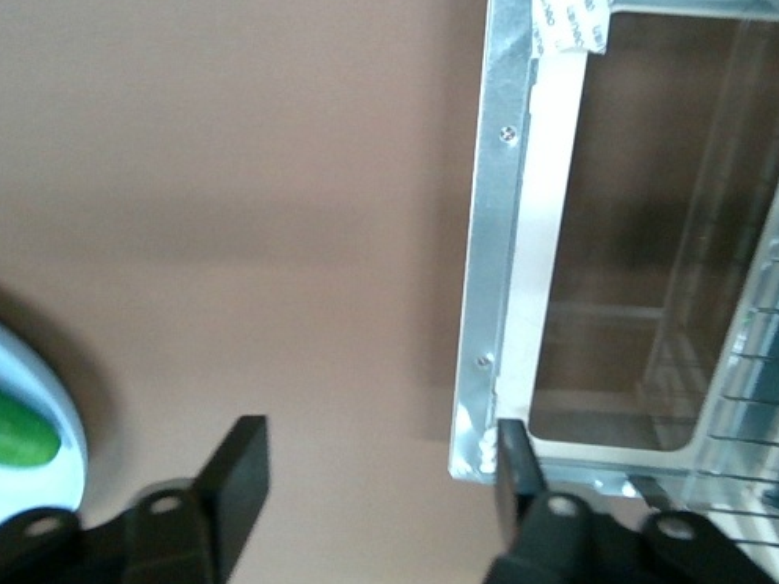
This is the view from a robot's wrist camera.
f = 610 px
In the pointing direction, the distance still to close between the jaws and the plate at 14,385 is 19.8 cm.
The horizontal offset in the image from the tool tip to the plate at 14,385 is 24.1 cm to the left.
